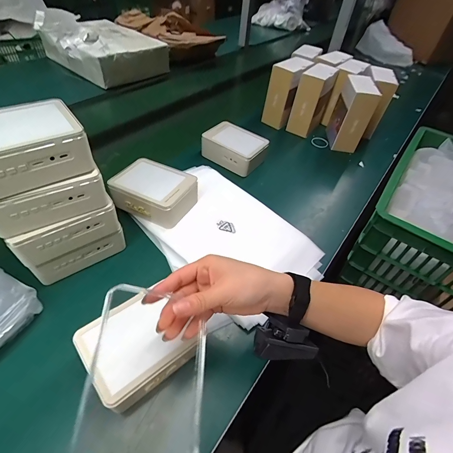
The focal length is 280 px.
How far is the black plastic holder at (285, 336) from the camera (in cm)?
31.7
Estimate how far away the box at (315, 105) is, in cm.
81.0
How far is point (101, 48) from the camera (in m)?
0.975
